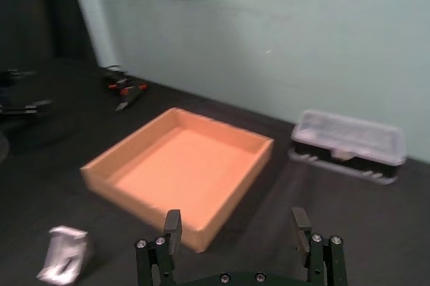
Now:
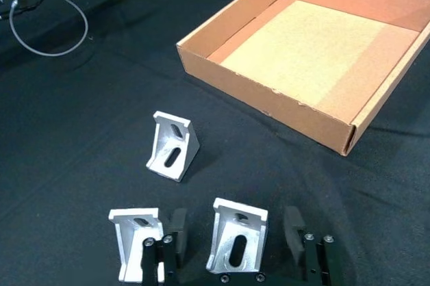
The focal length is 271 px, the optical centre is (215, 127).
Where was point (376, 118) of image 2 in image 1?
[227, 221]
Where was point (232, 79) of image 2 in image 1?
[123, 196]
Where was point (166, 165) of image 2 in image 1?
[56, 273]
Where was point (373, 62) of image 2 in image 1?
[229, 179]
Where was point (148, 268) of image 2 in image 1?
on the gripper
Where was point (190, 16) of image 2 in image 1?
[101, 140]
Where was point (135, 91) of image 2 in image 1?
[43, 206]
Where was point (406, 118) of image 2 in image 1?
[245, 220]
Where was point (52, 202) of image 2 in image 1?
out of view
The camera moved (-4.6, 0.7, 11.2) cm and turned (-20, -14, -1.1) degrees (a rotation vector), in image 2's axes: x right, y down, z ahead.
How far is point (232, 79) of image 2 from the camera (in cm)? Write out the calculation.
In image 1: (123, 196)
Lens distortion: small
With the camera's turn undone = (123, 196) rotated by (20, 14, 1.1) degrees = (194, 97)
Shift in x = 194 - 232 = -38 px
Pixels from centre = 194 - 215 = -21 px
Depth = (focal length * move right - pixels from centre * move ahead) / shift = (271 * (-4.6) - (-21) * 11.2) / (-38) = (-1246.6 - (-235.2)) / (-38) = -1011.4 / (-38) = 26.6 cm
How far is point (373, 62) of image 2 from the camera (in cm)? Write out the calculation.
In image 1: (229, 179)
Lens distortion: small
With the camera's turn undone = (229, 179) rotated by (20, 14, 1.1) degrees = (298, 84)
Shift in x = 298 - 373 = -75 px
Pixels from centre = 298 - 215 = 83 px
Depth = (focal length * move right - pixels from centre * move ahead) / shift = (271 * (-4.6) - 83 * 11.2) / (-75) = (-1246.6 - 929.6) / (-75) = -2176.2 / (-75) = 29.0 cm
